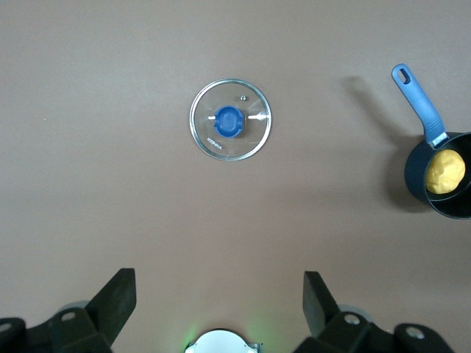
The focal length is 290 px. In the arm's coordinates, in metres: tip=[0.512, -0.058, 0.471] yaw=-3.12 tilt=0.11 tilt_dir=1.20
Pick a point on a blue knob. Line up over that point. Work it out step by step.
Blue knob: pixel (229, 117)
Where the gripper would land: (241, 167)
Offset right in the picture: about -0.020 m
Offset up in the picture: about 0.107 m
Picture right, in the arm's axes = (cos(yaw), sin(yaw)) = (cos(-3.12), sin(-3.12)) = (-1.000, -0.022)
Picture up, in the arm's axes = (-sin(yaw), cos(yaw)) = (0.022, -1.000)
Move = offset right * picture right + offset up * picture up = -0.020 * (-1.000, -0.022) + 0.107 * (0.022, -1.000) = (0.022, -0.107) m
Target = tip + move = (0.512, -0.058) + (0.022, -0.107) = (0.534, -0.165) m
Distance to move = sqrt(0.022^2 + (-0.107)^2) = 0.109 m
Lined up already (within 0.02 m)? 0.109 >= 0.02, so no
